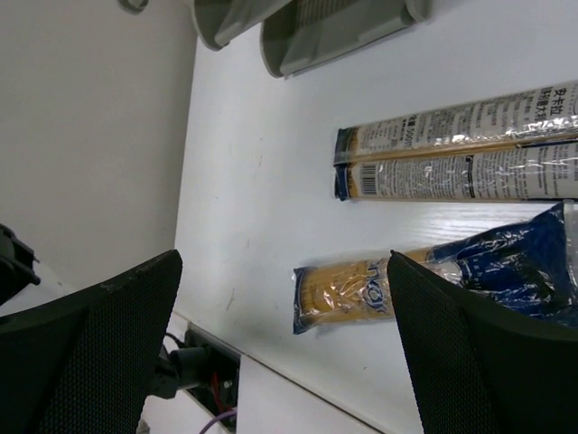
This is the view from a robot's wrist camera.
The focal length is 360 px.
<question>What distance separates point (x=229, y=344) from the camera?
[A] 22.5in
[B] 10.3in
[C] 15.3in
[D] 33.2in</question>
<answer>[A]</answer>
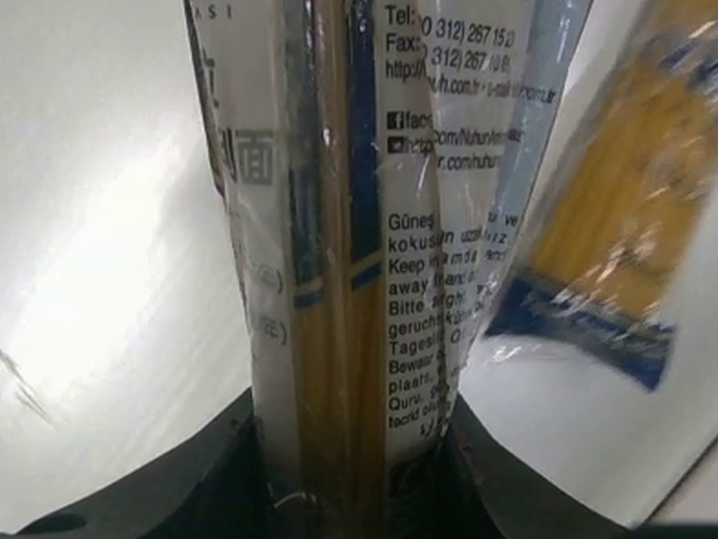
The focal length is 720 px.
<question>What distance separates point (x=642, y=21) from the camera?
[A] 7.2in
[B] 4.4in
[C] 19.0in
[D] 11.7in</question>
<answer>[D]</answer>
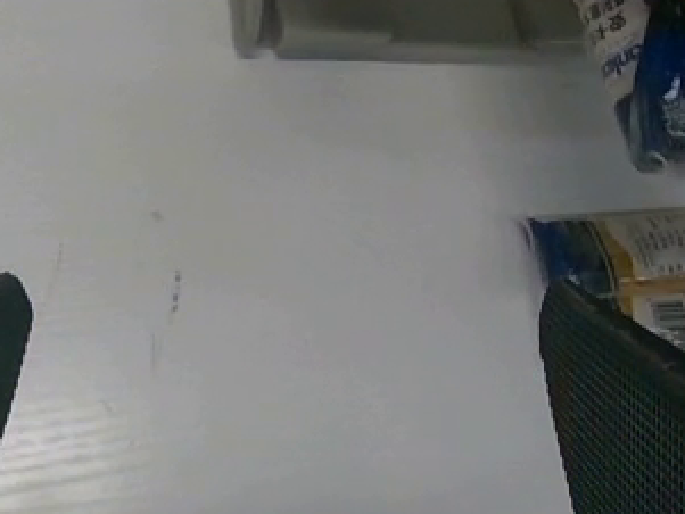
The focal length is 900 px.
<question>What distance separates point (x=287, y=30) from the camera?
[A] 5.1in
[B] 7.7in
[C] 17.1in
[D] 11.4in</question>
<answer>[C]</answer>
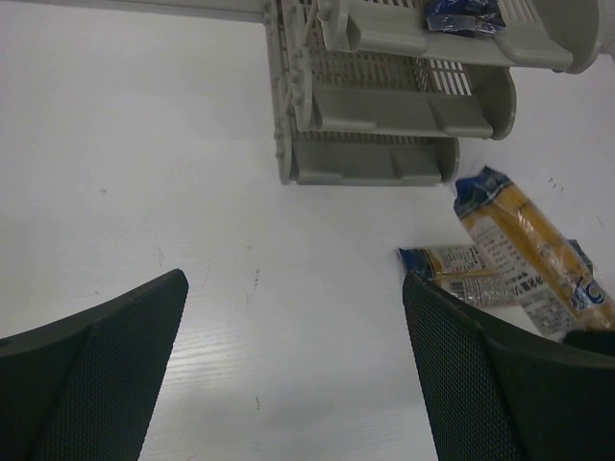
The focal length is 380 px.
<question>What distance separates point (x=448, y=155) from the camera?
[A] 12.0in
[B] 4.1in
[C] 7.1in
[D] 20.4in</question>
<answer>[D]</answer>
